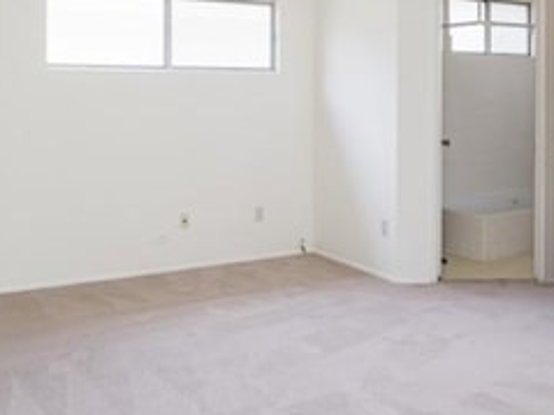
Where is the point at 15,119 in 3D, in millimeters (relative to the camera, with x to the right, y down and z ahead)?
(-1717, -592, 4730)

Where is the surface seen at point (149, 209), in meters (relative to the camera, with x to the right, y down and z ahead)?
(-0.91, 0.00, 5.25)

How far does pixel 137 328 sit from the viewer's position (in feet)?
13.4

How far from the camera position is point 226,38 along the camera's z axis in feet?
17.9

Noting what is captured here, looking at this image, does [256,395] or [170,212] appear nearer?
[256,395]

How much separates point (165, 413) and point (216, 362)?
0.57 metres

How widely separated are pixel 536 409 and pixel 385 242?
2.15m

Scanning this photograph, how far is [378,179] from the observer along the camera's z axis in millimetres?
5096

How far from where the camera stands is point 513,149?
6.57 meters

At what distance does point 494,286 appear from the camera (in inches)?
194

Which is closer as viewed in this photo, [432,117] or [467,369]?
[467,369]

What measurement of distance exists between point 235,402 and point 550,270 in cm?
284

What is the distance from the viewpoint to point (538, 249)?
5.14 m

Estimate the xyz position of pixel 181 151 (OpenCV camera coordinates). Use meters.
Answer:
(-0.70, -0.43, 5.33)

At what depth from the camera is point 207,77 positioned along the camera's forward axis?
5342mm

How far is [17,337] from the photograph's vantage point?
12.9ft

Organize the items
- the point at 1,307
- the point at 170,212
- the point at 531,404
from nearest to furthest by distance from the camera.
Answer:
the point at 531,404 → the point at 1,307 → the point at 170,212

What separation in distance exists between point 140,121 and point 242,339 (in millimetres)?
1976

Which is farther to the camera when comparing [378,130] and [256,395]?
[378,130]

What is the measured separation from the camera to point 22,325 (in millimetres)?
4135

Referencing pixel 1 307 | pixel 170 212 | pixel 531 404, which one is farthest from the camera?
pixel 170 212

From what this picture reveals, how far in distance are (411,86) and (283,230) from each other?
64.7 inches

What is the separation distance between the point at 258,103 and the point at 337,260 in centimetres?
135
